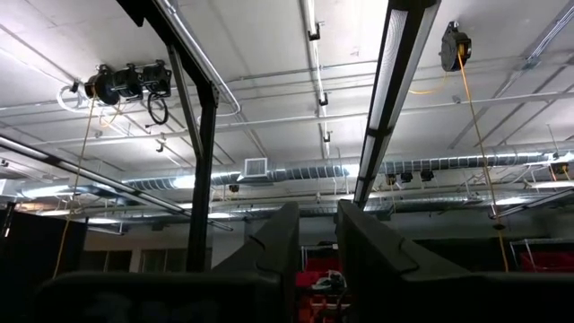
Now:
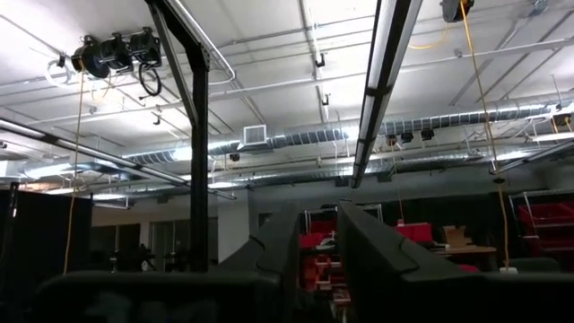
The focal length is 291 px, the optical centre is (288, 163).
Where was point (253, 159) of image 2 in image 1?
[252, 191]
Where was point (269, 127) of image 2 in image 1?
[270, 161]
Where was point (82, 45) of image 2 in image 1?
[96, 73]
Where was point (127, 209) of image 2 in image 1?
[121, 235]
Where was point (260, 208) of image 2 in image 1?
hidden
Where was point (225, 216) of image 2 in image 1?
[220, 248]
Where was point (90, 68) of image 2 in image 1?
[101, 95]
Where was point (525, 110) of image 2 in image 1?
[522, 157]
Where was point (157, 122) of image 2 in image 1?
[160, 149]
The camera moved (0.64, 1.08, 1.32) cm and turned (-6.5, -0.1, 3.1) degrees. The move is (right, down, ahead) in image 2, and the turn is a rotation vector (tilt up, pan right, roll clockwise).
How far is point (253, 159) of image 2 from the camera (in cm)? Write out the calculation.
Match in image 1: (252, 191)
Lens distortion: small
With the camera's turn undone = (252, 191) rotated by (6.5, 0.1, -3.1) degrees = (253, 160)
Shift in y = 160 - 159 = 1 px, too small to triangulate
Depth by eye ~ 511.1 cm
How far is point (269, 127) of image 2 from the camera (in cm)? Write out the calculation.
Match in image 1: (270, 161)
Lens distortion: small
With the camera's turn undone = (270, 161) rotated by (6.5, 0.1, -3.1) degrees = (269, 129)
Shift in y = 129 - 127 = 2 px, too small to triangulate
Depth by eye ~ 430.1 cm
